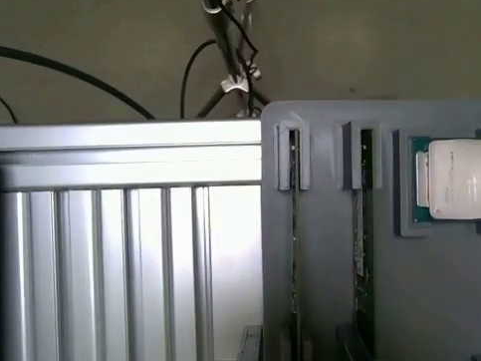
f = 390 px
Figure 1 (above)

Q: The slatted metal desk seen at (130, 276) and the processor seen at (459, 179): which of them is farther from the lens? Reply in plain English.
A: The slatted metal desk is farther.
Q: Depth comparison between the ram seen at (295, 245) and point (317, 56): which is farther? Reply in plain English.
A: Point (317, 56) sits farther back.
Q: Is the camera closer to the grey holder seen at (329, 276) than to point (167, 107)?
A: Yep
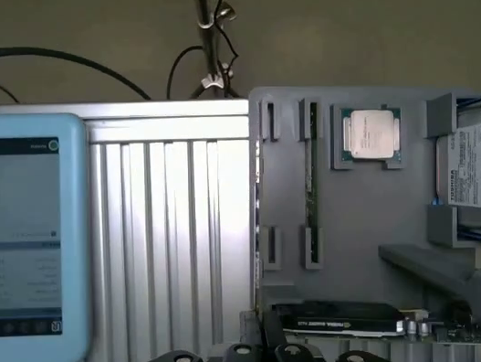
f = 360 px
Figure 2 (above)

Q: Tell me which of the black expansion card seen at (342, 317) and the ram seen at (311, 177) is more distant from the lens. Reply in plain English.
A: It would be the ram.
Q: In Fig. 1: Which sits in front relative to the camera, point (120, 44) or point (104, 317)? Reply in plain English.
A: It looks like point (104, 317) is nearer.
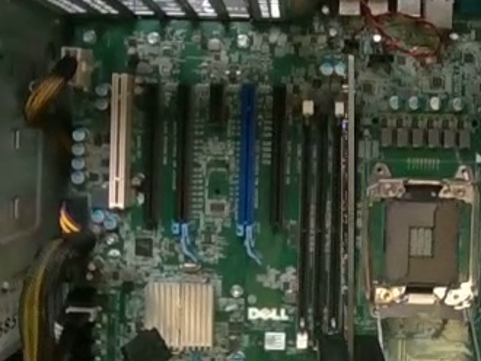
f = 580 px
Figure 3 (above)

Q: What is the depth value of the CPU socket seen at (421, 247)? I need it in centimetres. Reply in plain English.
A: Roughly 37.3 cm from the viewpoint.
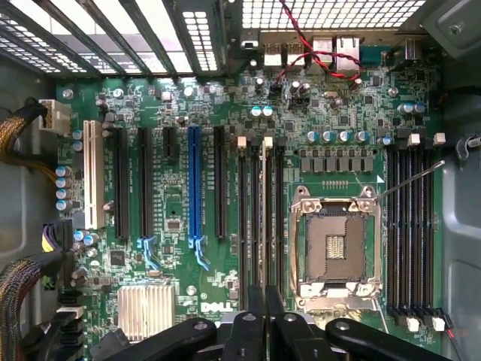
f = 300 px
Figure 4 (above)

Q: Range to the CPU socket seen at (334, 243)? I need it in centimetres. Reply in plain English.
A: It's roughly 24.7 cm from the lens.
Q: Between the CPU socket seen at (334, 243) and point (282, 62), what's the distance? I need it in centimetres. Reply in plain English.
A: Close to 15.5 cm.
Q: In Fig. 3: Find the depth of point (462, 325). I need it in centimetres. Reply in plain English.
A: Around 37.6 cm.
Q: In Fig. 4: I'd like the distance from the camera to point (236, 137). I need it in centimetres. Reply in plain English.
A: The camera is 24.6 cm from point (236, 137).
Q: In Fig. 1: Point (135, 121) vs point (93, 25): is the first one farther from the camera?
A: Nope
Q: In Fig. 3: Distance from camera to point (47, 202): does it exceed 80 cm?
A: Nope
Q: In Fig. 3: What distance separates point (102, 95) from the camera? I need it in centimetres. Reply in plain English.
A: Around 37.8 cm.
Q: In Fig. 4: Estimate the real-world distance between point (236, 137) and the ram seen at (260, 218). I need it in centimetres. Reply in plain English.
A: Somewhere around 7.0 cm.
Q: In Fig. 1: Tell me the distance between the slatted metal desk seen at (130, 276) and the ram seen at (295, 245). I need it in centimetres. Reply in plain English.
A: Estimated: 9.6 cm.
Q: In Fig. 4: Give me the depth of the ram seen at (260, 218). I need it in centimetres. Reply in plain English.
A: It's 24.5 cm away.
